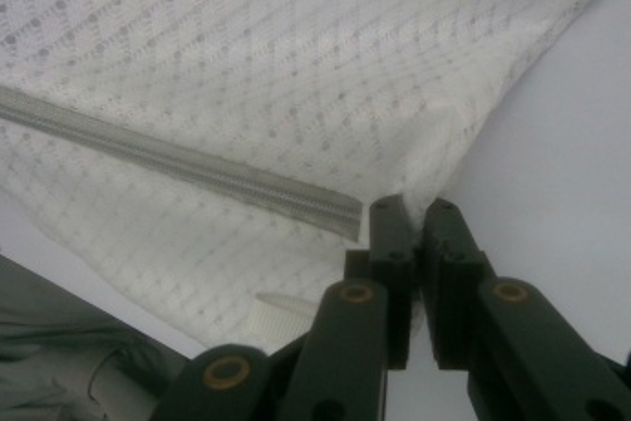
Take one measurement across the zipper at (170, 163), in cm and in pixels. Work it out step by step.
Real size ~ 1.1 cm
Edges: (167, 174), (177, 145)
Size in pixels = sqrt((177 - 167)**2 + (174 - 145)**2) = 31 px
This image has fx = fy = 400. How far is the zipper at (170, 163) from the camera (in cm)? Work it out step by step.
Distance from the camera = focal length * real size / size in pixels = 400 * 1.1 / 31 = 14.2 cm
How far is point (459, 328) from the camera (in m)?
0.076
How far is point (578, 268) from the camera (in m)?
0.145
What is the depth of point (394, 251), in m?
0.079
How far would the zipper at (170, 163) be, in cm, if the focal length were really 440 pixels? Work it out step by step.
Distance from the camera = focal length * real size / size in pixels = 440 * 1.1 / 31 = 15.6 cm
